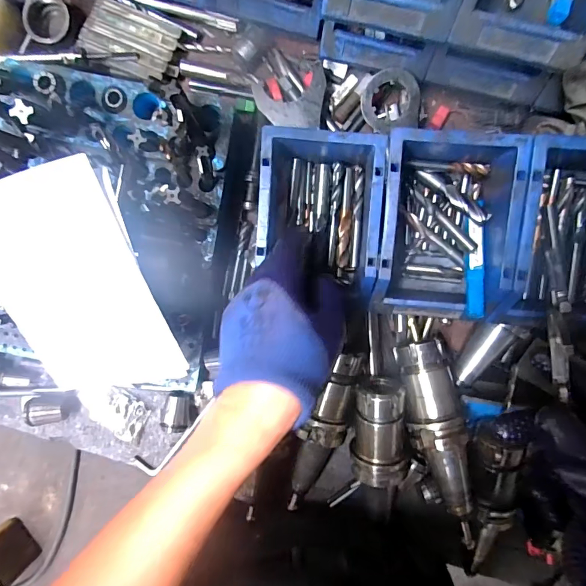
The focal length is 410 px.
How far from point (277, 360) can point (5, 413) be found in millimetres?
402

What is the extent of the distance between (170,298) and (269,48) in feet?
0.915

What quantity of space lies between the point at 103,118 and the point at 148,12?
0.127 meters

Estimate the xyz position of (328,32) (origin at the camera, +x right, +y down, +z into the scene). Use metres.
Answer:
(0.033, -0.243, 0.387)

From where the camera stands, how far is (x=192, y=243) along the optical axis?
1.324ft

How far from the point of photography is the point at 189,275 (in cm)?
40.8

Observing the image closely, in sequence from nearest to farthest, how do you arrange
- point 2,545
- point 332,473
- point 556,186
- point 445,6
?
1. point 445,6
2. point 556,186
3. point 332,473
4. point 2,545

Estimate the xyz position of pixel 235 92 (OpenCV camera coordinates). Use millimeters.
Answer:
(-60, -210, 433)

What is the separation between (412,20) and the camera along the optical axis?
0.335 meters

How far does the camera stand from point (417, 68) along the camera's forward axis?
393 millimetres

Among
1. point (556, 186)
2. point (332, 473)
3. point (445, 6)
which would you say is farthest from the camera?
point (332, 473)

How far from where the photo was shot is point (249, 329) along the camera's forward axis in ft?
0.902

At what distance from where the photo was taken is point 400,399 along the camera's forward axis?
0.393m

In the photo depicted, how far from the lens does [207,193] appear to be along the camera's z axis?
39.9 centimetres

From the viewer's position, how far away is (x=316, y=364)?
0.268m

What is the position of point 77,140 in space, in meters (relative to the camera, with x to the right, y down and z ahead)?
(-0.209, -0.146, 0.397)

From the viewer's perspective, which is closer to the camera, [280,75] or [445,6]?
[445,6]

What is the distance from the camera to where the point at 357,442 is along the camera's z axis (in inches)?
16.28

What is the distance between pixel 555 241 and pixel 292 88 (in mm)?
292

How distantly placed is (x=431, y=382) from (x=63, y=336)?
373mm

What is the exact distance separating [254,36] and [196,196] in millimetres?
186

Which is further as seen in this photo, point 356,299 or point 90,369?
point 90,369

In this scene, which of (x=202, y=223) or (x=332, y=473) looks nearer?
(x=202, y=223)
